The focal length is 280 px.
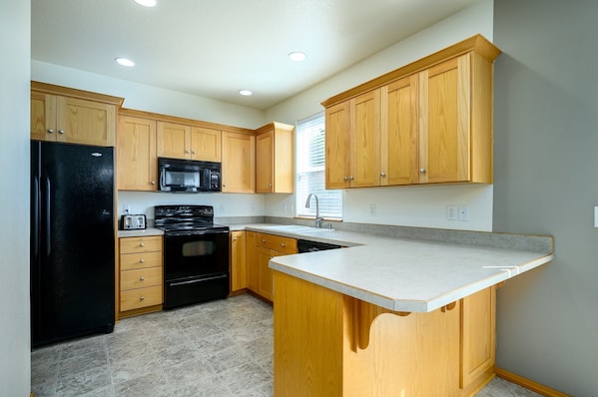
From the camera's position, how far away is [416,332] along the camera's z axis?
1435mm

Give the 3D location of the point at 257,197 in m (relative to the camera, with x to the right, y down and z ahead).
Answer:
(-0.68, -0.03, 4.61)

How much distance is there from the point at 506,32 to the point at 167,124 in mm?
3453

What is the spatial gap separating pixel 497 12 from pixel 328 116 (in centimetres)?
150

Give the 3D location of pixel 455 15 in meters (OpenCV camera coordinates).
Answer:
(1.24, -1.44, 2.22)

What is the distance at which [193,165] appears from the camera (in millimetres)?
3647

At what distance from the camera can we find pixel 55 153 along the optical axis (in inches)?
95.0

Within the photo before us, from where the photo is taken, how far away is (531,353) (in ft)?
6.04

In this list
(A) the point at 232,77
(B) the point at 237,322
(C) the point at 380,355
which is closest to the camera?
(C) the point at 380,355

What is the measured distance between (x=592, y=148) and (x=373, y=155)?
1324 millimetres

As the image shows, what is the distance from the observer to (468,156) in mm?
1829

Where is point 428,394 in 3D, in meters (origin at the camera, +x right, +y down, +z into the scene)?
(0.68, 1.03, 1.49)

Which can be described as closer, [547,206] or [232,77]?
[547,206]

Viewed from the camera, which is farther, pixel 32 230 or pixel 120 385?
pixel 32 230

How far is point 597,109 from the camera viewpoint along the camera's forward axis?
1.57m

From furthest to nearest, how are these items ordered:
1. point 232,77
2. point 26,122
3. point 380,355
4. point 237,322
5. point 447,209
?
point 232,77, point 237,322, point 447,209, point 26,122, point 380,355

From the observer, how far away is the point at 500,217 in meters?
1.96

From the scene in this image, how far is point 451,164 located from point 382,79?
36.4 inches

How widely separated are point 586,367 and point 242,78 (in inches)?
151

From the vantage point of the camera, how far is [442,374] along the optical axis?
1575mm

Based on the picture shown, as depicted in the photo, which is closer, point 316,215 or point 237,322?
point 237,322

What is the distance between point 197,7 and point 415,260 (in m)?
2.34

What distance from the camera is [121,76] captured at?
3.40 meters
